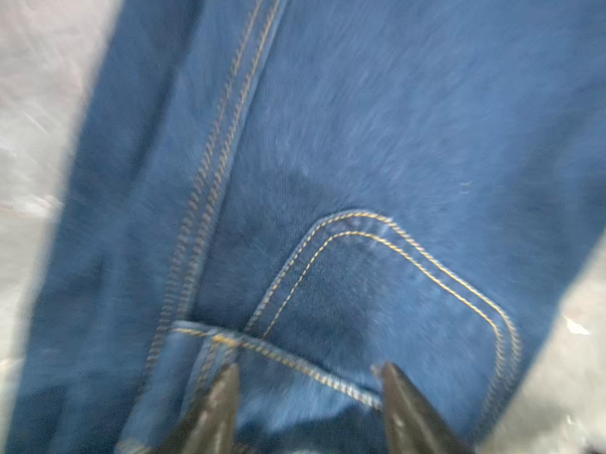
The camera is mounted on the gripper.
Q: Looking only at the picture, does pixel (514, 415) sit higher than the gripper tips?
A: No.
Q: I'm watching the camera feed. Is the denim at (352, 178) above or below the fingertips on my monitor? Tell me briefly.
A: In the image, the denim at (352, 178) is above the fingertips.
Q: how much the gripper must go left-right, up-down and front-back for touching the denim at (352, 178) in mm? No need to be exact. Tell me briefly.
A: 19 millimetres to the right, 55 millimetres up and 49 millimetres forward to reach the denim at (352, 178).
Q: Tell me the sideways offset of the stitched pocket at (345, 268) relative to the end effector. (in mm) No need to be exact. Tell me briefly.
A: 18 millimetres to the right or so.
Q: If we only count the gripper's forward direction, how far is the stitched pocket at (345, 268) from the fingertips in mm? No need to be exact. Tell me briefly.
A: Something like 41 millimetres.
